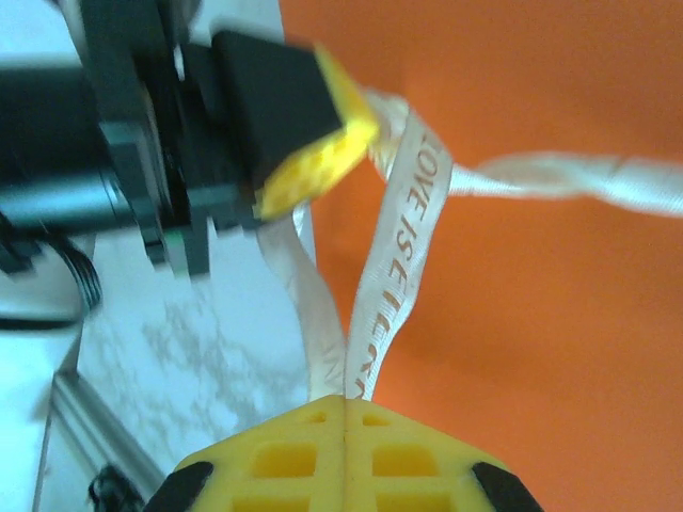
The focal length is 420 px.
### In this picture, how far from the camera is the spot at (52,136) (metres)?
0.11

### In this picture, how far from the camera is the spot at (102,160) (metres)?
0.12

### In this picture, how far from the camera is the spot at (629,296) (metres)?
0.15

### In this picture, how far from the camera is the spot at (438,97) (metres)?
0.19

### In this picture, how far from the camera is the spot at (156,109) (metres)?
0.12

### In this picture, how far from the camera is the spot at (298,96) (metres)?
0.14

